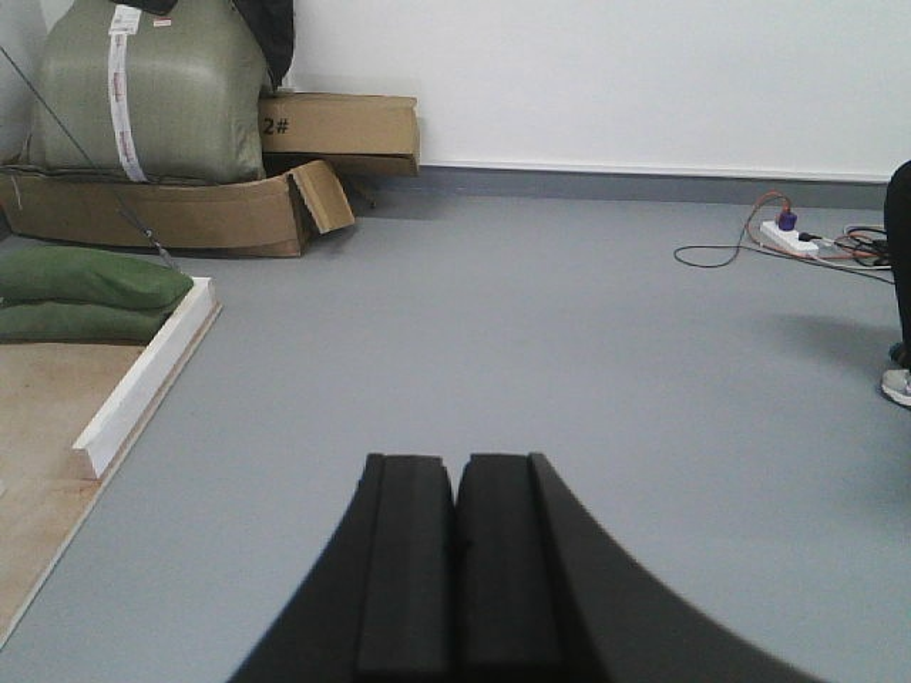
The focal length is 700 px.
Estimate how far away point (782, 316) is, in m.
1.921
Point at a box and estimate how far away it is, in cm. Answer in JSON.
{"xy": [365, 134], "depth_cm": 222.7}
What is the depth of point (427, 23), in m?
2.318
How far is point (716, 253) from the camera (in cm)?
224.6
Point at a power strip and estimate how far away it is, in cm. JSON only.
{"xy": [786, 241], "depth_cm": 226.7}
